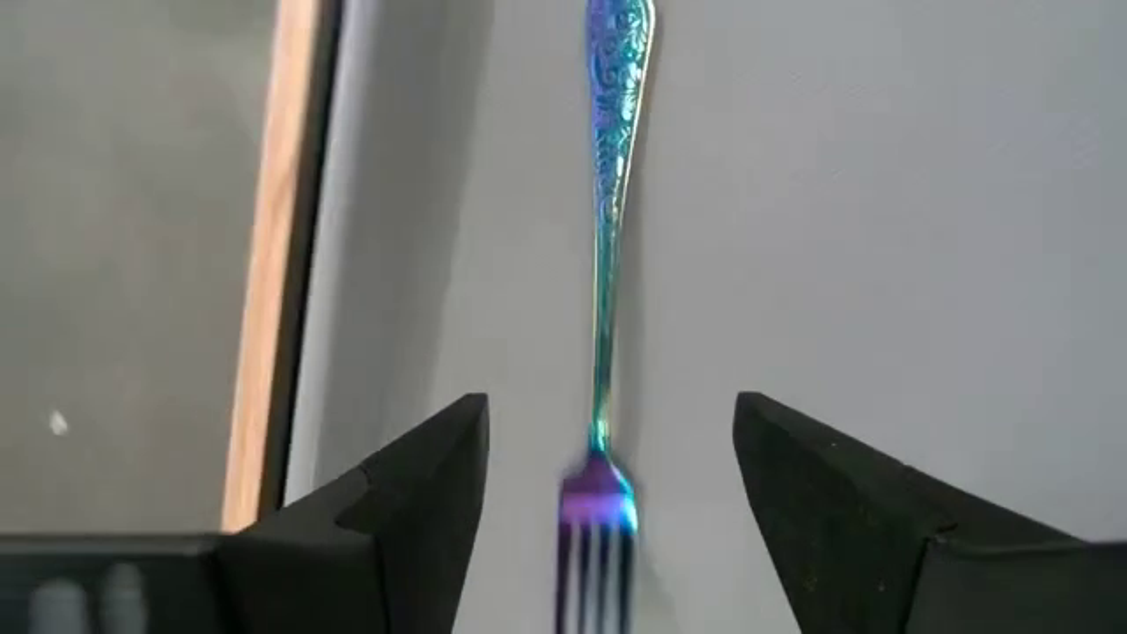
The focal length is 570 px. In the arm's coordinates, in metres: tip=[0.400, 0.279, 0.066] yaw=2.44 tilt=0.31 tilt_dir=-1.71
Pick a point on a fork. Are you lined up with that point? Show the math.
Fork: at (604, 265)
Spot straight below the gripper: (634, 378)
Gap right in the picture ≈ -0.007 m
Gap up in the picture ≈ 0.030 m
Picture right, in the arm's axes = (cos(yaw), sin(yaw)) = (cos(2.44), sin(2.44)) = (-0.764, 0.645)
Picture up, in the arm's axes = (-sin(yaw), cos(yaw)) = (-0.645, -0.764)
Move = gap right * picture right + gap up * picture up = -0.007 * (-0.764, 0.645) + 0.030 * (-0.645, -0.764) = (-0.014, -0.027) m
Goal = tip + move = (0.400, 0.279) + (-0.014, -0.027) = (0.386, 0.252) m
Distance to move = sqrt((-0.014)^2 + (-0.027)^2) = 0.030 m
Lined up (within 0.02 m)? 0.030 >= 0.02, so no
